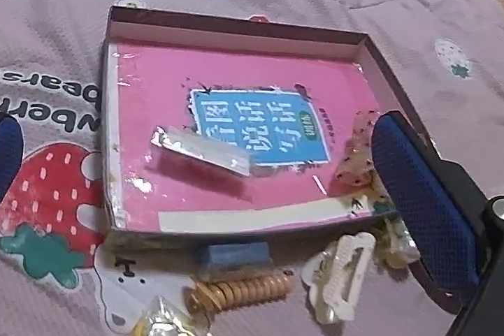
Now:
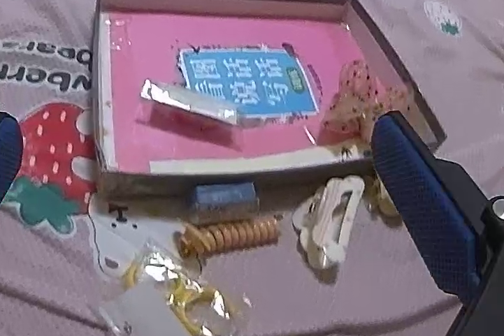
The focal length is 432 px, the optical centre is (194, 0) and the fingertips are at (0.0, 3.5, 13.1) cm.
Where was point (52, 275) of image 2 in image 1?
[56, 331]
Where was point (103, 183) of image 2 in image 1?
[112, 238]
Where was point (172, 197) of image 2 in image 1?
[181, 251]
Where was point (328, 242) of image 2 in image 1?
[337, 301]
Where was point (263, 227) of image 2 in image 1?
[273, 283]
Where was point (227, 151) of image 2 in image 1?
[238, 202]
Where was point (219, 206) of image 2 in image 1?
[232, 266]
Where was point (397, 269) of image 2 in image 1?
[402, 322]
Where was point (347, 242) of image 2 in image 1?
[356, 300]
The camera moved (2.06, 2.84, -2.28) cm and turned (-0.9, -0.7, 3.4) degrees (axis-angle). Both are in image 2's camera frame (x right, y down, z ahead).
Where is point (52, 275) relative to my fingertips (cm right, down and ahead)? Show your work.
Match in image 1: (56, 331)
Lens distortion: too large to triangulate
Estimated depth ≈ 22.0 cm
Right of the camera ≈ -8.9 cm
Down from the camera ≈ 17.3 cm
Offset = (right, down, depth) - fingertips = (-8.9, 17.3, 22.0) - (0.0, 3.5, 13.1) = (-8.9, 13.8, 8.9) cm
Would the fingertips close on that exact spot? no
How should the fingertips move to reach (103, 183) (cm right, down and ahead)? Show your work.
Match in image 1: (112, 238)
Lens distortion: too large to triangulate
Estimated depth ≈ 26.7 cm
Right of the camera ≈ -6.1 cm
Down from the camera ≈ 12.3 cm
Offset = (right, down, depth) - fingertips = (-6.1, 12.3, 26.7) - (0.0, 3.5, 13.1) = (-6.1, 8.8, 13.6) cm
Would the fingertips close on that exact spot? no
